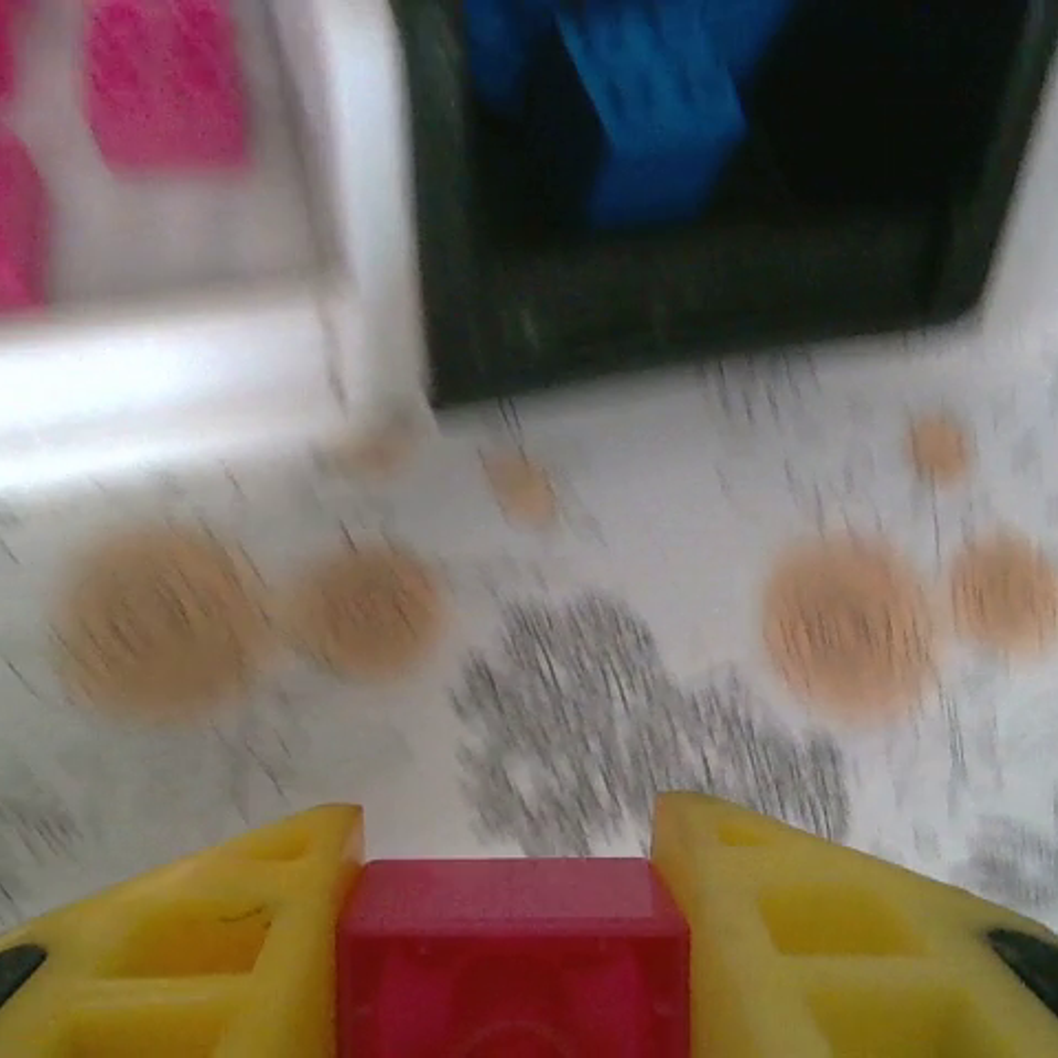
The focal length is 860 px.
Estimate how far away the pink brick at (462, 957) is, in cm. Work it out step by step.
Real size ≈ 2.7 cm
Edge pixels: (338, 957), (688, 957)
Apparent size = 688 - 338 = 350 px
Distance = focal length * real size / apparent size = 860 * 2.7 / 350 = 6.6 cm
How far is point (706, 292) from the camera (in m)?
0.164
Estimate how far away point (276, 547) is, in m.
0.178
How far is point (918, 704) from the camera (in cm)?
18.8
